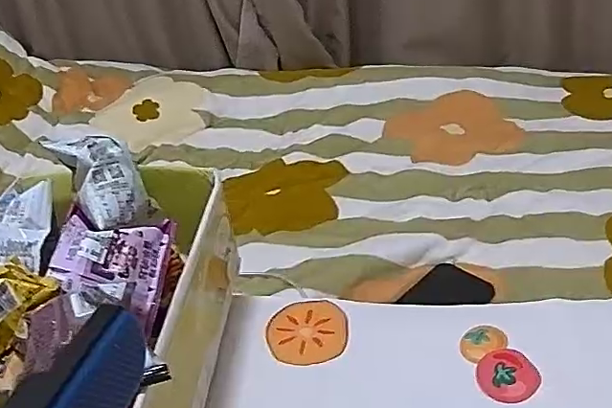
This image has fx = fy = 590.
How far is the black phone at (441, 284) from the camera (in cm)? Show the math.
True span ≈ 11.9 cm
Opposite edges: (413, 284), (492, 284)
Apparent span = 492 - 413 = 79 px
Depth = focal length · true span / apparent span = 590 · 11.9 / 79 = 88.9 cm
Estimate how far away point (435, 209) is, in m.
1.013
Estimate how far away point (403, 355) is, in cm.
52.4
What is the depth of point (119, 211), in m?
0.480
